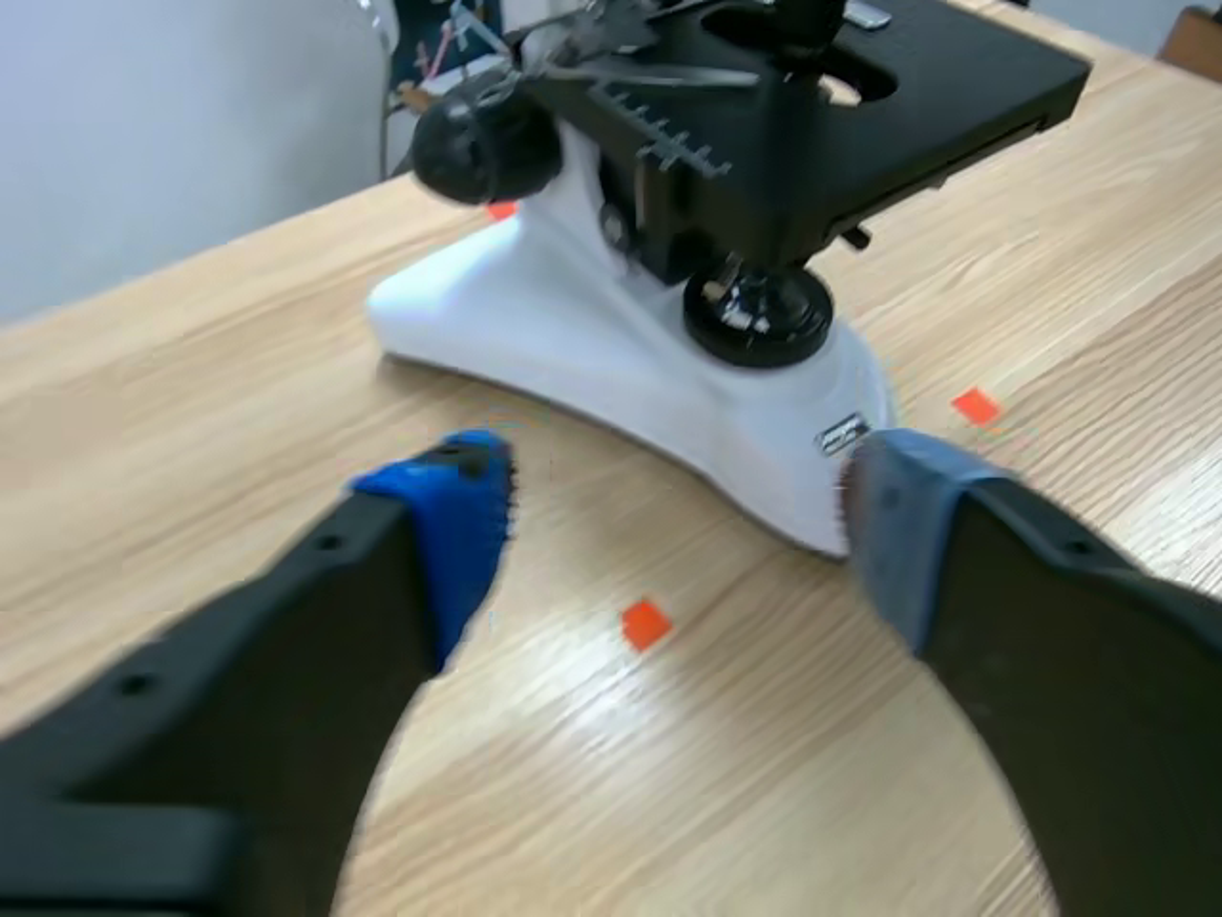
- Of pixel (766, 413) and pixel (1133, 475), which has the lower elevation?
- Pixel (1133, 475).
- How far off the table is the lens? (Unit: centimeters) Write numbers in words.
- Thirty centimetres.
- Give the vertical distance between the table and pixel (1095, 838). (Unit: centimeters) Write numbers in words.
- Twenty centimetres.
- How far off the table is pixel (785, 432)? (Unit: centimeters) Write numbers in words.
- Six centimetres.
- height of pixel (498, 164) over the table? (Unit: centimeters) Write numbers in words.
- Thirteen centimetres.
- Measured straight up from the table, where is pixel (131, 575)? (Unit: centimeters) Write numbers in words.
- Zero centimetres.
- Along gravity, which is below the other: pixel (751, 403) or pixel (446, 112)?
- Pixel (751, 403).
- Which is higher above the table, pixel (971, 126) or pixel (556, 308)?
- Pixel (971, 126).
